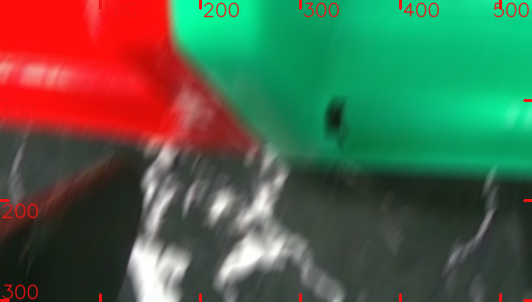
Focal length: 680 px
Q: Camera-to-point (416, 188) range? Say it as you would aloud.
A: one hundred sixty-nine millimetres
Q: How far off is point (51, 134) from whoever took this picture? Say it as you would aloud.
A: one hundred eighty-nine millimetres
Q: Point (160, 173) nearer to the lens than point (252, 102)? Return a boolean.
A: false
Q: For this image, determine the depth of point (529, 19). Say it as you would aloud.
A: one hundred thirty-seven millimetres
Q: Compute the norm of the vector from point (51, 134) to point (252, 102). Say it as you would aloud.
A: one hundred three millimetres
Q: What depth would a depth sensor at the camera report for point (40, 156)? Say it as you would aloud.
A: one hundred ninety-three millimetres
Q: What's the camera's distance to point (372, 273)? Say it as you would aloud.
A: one hundred eighty-four millimetres
